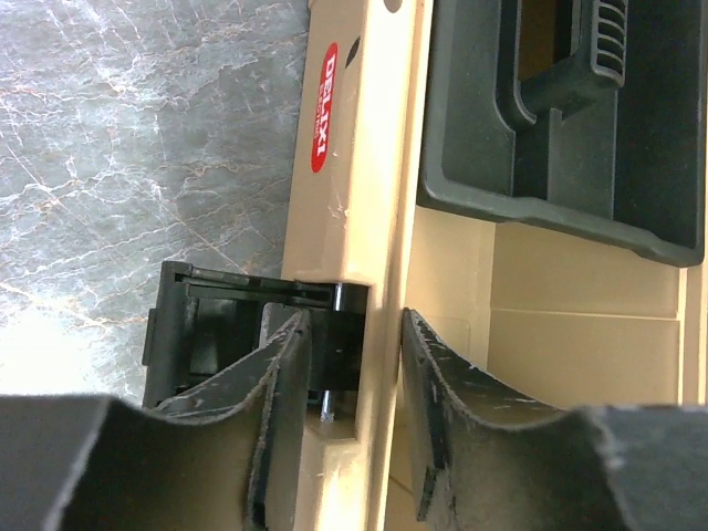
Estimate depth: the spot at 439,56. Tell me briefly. Looking through the camera, the spot at 439,56 is about 6.5 inches away.
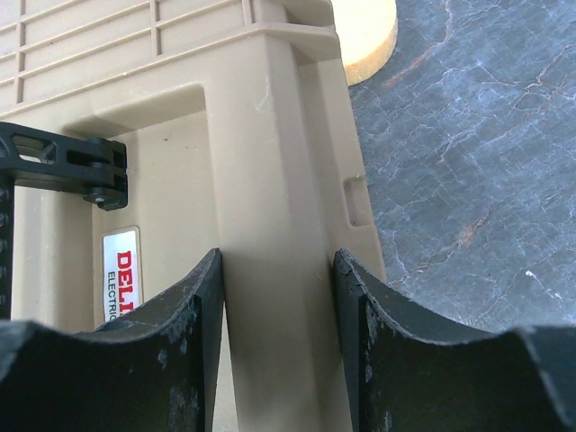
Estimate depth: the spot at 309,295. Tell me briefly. Looking through the camera, the spot at 309,295 is about 5.1 inches away.
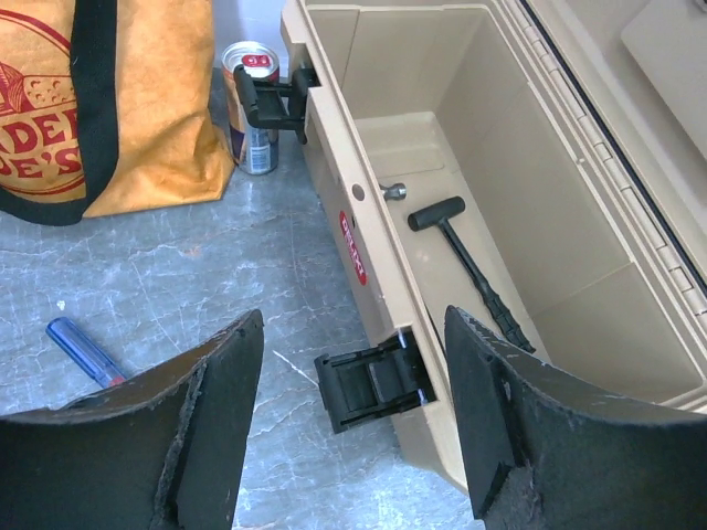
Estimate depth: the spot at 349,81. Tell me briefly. Looking through the camera, the spot at 349,81 is about 19.2 inches away.
